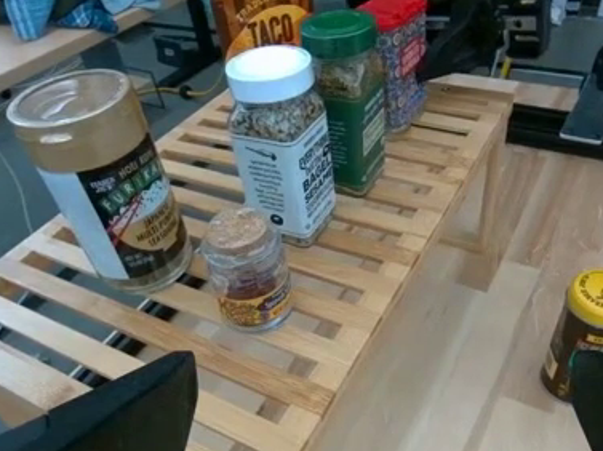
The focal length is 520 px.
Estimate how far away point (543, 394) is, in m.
0.446
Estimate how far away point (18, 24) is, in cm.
101.0
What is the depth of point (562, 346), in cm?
39.8
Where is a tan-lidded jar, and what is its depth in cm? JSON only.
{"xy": [77, 119], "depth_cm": 23.0}
